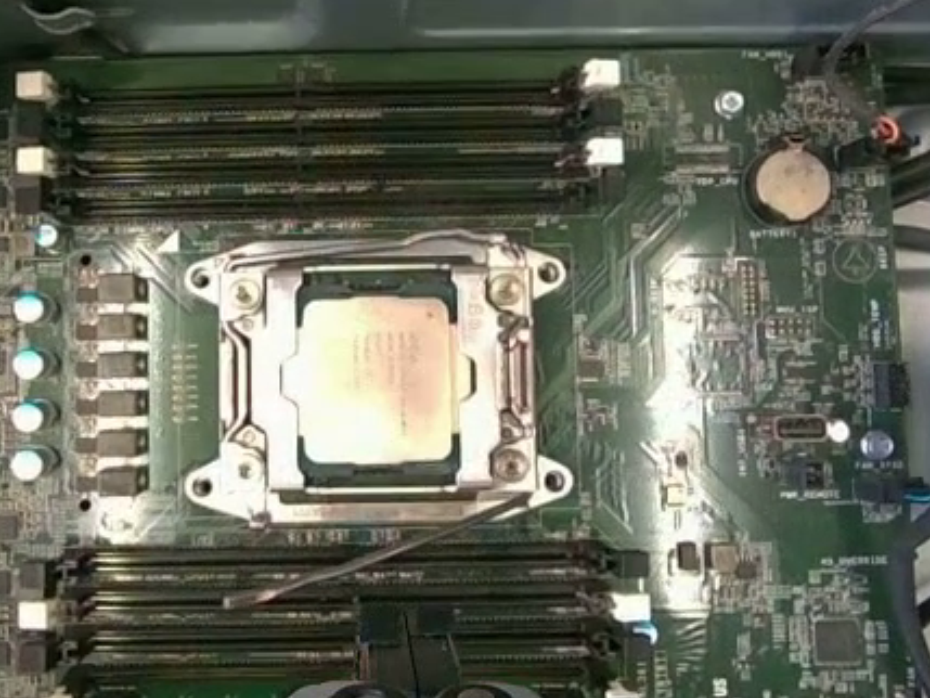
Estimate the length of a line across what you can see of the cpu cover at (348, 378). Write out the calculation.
Physical span ≈ 8.3 cm
Edges: (221, 380), (535, 376)
Span in pixels = √((535 − 221)² + (380 − 376)²) = 314 px
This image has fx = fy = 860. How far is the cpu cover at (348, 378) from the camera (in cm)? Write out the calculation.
Depth = focal length × physical span / span in pixels = 860 × 8.3 / 314 = 22.7 cm
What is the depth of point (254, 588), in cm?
22.6
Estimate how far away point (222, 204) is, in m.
0.23
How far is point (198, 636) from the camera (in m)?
0.23
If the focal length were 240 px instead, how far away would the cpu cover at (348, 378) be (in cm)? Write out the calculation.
Depth = focal length × physical span / span in pixels = 240 × 8.3 / 314 = 6.3 cm
